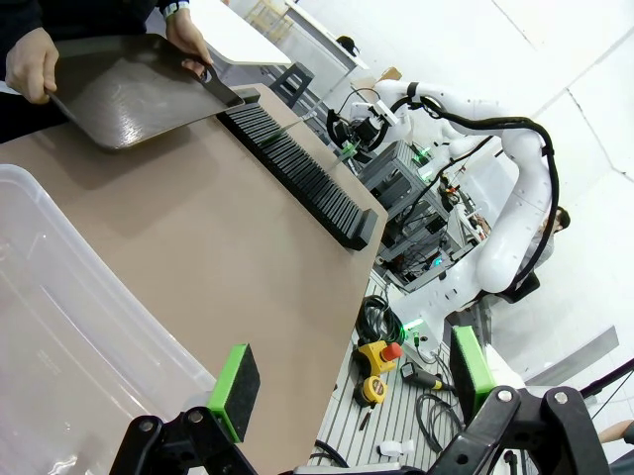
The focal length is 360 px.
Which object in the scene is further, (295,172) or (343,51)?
(343,51)

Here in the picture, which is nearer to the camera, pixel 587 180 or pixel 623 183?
pixel 623 183

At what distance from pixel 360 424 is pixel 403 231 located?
2.383 metres

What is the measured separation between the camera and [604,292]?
7.552 feet

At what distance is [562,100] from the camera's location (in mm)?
3019

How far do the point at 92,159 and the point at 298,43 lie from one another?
3482 millimetres

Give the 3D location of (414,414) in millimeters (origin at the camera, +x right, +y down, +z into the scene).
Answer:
(258, 452, 850)

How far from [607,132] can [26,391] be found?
4.657 metres

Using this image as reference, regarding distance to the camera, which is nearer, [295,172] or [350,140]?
[295,172]

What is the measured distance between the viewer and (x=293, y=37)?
3.319m

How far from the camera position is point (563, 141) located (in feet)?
10.486

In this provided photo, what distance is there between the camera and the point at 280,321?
542 mm

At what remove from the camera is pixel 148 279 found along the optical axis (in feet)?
1.364

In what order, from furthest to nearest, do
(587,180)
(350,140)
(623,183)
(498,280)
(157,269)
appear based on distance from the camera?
(587,180) > (623,183) > (350,140) > (498,280) > (157,269)

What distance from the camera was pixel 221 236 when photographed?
563mm

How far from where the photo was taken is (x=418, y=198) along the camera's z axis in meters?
2.471

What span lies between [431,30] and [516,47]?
932 millimetres

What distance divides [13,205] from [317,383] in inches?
18.25

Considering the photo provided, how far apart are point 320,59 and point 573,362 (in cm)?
340.7

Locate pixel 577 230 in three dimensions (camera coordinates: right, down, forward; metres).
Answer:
(2.775, -0.136, 3.129)

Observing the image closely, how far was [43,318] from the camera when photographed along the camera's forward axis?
28.9 cm

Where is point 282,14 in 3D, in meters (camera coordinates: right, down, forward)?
(-0.351, -2.364, 3.185)

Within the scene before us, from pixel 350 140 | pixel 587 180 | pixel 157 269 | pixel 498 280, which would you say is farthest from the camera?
pixel 587 180
